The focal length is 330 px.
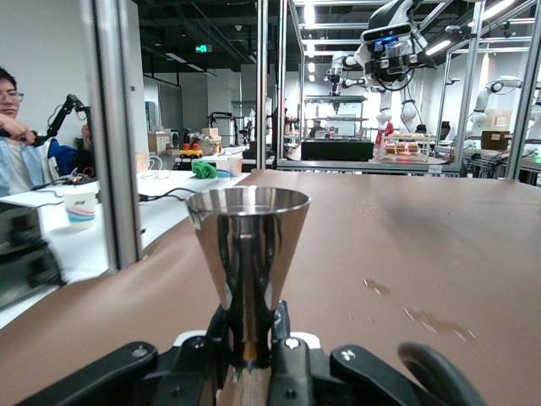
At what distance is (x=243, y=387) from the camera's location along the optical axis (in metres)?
0.121

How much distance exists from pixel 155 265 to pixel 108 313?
0.132m

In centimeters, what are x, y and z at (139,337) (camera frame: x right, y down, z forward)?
(-14.4, 14.0, 35.1)

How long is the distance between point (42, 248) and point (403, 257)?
1.876 feet

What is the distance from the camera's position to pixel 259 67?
59.63 inches

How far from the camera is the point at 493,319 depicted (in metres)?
0.393

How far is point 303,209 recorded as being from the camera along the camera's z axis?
0.351 feet

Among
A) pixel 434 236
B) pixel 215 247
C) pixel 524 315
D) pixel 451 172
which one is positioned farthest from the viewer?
pixel 451 172

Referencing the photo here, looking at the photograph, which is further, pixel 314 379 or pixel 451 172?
pixel 451 172

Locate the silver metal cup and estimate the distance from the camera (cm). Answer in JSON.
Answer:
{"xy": [248, 255], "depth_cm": 10.1}

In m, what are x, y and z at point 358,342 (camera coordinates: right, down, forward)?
(0.091, 0.144, 0.347)

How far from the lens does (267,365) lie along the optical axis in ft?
0.414

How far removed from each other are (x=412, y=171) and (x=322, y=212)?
4.889 ft

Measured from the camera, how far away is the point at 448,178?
1.479 meters

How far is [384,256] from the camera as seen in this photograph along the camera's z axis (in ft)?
1.907

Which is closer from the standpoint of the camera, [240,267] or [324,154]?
[240,267]

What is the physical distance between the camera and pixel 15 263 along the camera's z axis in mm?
428

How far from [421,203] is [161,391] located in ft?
3.388
